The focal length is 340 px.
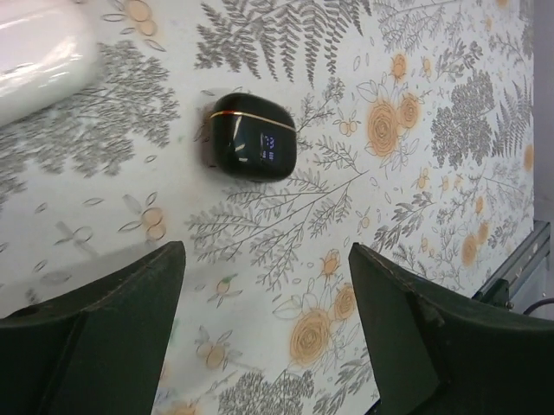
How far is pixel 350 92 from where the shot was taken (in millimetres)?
247

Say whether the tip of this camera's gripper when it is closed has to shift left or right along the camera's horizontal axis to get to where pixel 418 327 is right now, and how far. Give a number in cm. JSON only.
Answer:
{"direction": "right", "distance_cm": 3.9}

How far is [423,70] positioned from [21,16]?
0.30 m

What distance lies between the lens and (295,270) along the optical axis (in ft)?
0.75

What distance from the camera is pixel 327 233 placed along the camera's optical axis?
9.65 inches

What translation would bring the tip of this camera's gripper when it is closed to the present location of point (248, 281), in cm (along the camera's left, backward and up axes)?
(1.2, -5.7, -2.5)

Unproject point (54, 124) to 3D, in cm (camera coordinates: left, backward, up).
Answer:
(8.9, -13.9, 3.6)

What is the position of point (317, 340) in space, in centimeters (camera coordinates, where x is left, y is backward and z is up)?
(-3.5, -24.9, -9.5)

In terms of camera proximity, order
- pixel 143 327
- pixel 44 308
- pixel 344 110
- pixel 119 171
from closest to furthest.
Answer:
1. pixel 44 308
2. pixel 143 327
3. pixel 119 171
4. pixel 344 110

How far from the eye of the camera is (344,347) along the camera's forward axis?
0.27 m

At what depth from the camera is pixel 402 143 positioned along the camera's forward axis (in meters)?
0.29

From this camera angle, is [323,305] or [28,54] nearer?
[28,54]

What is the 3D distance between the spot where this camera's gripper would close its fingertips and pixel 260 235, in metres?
0.06

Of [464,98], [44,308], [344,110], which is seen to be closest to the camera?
[44,308]

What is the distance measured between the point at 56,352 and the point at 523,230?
0.62 meters

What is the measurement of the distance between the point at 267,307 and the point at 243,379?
0.05 meters

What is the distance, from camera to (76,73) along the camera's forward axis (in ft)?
0.41

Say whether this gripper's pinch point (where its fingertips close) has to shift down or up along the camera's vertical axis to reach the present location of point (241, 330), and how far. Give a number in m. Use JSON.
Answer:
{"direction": "down", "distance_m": 0.055}

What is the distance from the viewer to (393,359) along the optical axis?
0.10m

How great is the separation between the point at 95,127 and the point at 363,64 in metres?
0.19

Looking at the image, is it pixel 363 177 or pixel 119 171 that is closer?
pixel 119 171

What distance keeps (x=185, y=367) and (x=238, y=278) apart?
0.184 feet

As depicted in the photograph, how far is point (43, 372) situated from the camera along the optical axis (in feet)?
0.20

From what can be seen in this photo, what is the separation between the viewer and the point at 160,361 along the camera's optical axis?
4.91 inches

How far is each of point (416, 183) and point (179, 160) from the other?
230 mm

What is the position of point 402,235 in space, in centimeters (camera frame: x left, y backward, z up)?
(-12.0, -30.6, -2.3)
